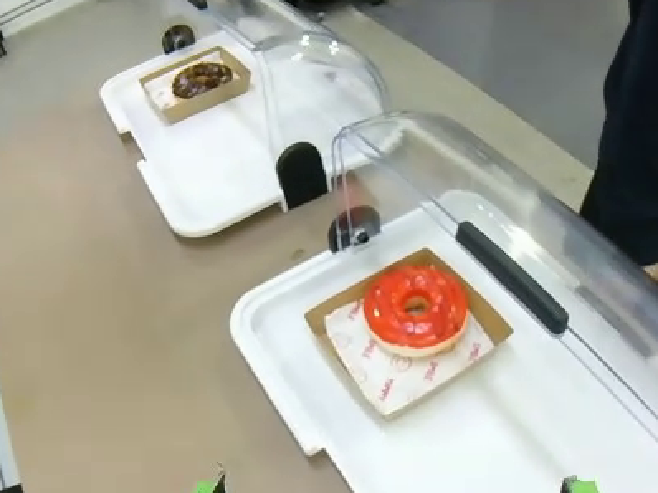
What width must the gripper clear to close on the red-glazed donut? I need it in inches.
3.6
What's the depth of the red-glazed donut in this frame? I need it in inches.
21.2
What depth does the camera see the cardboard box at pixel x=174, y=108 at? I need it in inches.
30.1
